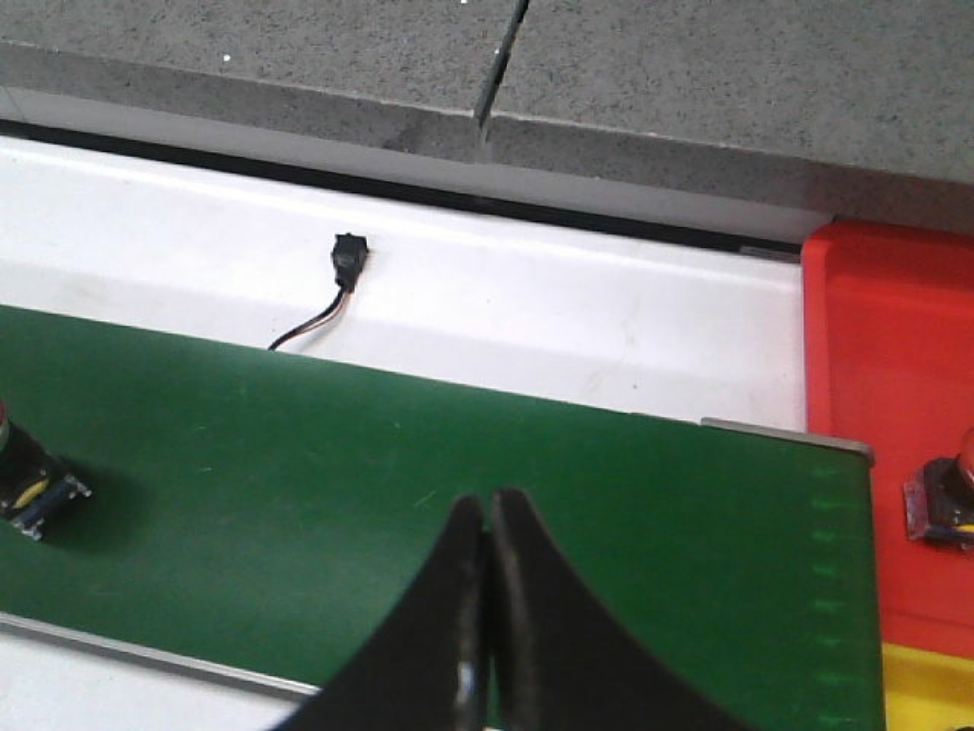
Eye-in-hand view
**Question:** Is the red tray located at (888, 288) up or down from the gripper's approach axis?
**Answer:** down

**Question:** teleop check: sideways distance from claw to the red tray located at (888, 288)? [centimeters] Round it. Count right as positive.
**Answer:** 25

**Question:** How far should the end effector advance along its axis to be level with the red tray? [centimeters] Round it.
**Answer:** 37

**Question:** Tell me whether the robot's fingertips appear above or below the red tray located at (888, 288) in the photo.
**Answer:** below

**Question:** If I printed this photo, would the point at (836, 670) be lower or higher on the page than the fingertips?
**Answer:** lower

